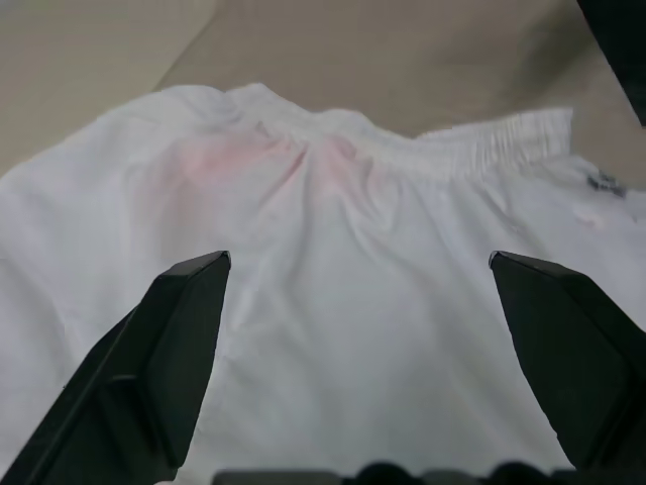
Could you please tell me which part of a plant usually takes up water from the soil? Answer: The roots usually take up water from the soil.
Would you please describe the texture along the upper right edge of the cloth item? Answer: It is gathered into small, close puckers, like an elastic waistband.
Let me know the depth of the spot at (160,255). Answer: I'd say 23.4 centimetres.
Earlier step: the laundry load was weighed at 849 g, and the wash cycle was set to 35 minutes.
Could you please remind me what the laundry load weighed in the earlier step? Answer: It weighed 849 g.
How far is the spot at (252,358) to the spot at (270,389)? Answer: Estimated: 1.8 centimetres.
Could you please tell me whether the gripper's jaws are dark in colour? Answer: Yes, the gripper's jaws are dark in colour.
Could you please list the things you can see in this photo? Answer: A white garment, a beige surface beneath it, dark gripper jaws, and a dark object in the top right corner are in view.
